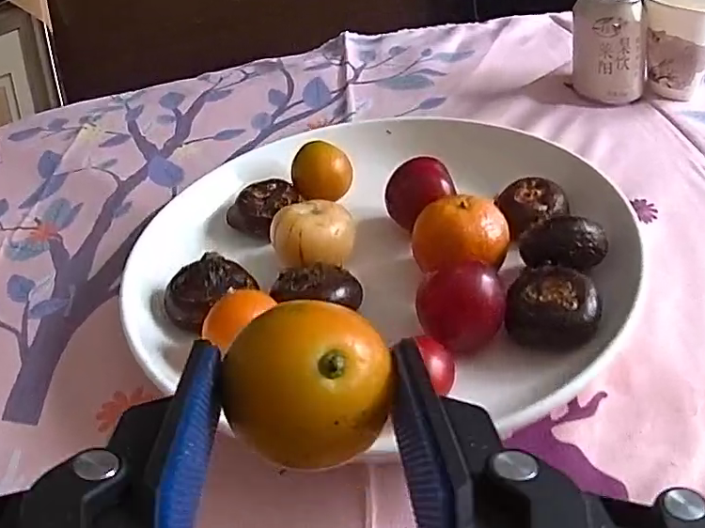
Moving the yellow-orange citrus @ (308, 383) over to the drink can @ (606, 45) requires a horizontal shift in the frame to the right.
Which way the yellow-orange citrus @ (308, 383) moves to reach the paper cup @ (680, 40), left or right in the image: right.
Pushing the drink can @ (606, 45) to the yellow-orange citrus @ (308, 383) moves it, in depth from the camera, closer
Which way the yellow-orange citrus @ (308, 383) moves to reach the white plate @ (616, 273), left or right in the image: right.
the depth move for the paper cup @ (680, 40) to reach the white plate @ (616, 273), relative to the camera, is closer
